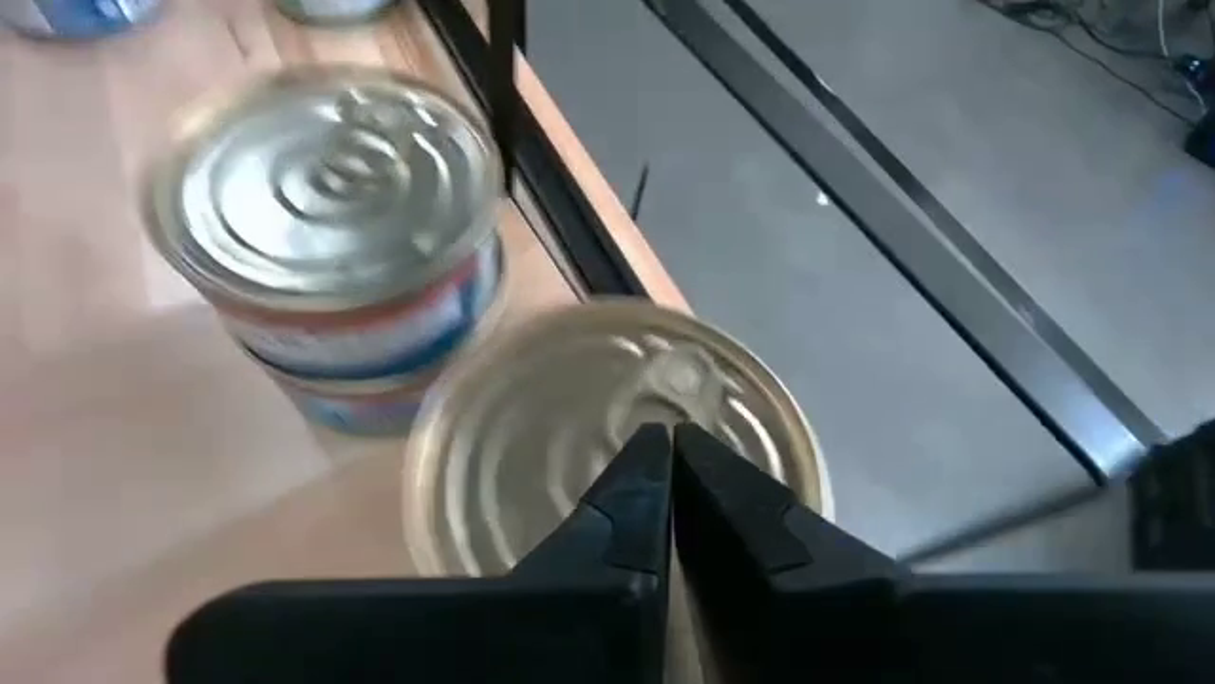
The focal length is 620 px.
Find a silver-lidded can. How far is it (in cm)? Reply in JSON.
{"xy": [323, 192], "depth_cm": 16.0}
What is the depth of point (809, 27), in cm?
199.2
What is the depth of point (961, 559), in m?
1.14
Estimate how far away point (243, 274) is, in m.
0.14
